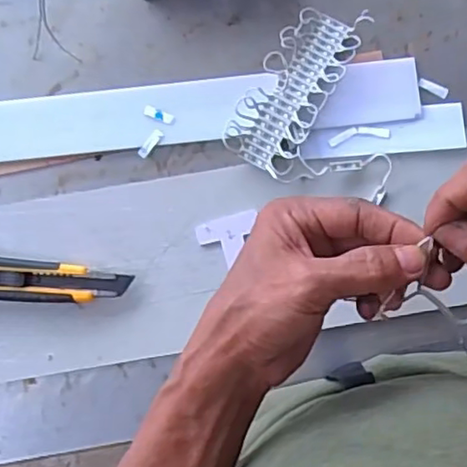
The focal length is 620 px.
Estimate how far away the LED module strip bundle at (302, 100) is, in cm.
49.6
